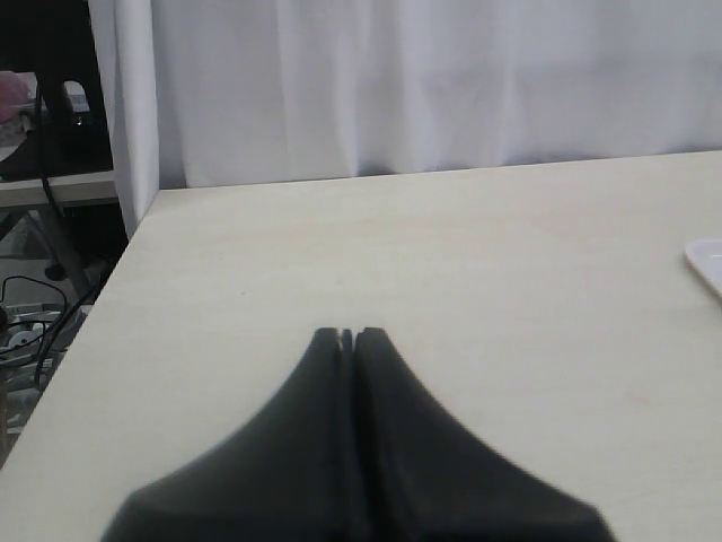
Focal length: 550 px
In the real scene, the tray at pixel (705, 263) and point (72, 78) are separated by 73.0 centimetres, point to point.
The tray at pixel (705, 263) lies at roughly 47.0 centimetres from the camera.
Point (520, 420) is at a depth of 34.3 centimetres.
The scene depth at point (440, 472) is 6.5 centimetres.
Point (440, 472) and point (520, 420) sit about 30.3 centimetres from each other.
Relative to the camera, point (357, 88) sits at a depth of 63.5 centimetres.
Of point (254, 243) and point (72, 78), the one with the larger depth is point (72, 78).
In camera coordinates, point (56, 17) has a depth of 66.7 centimetres.
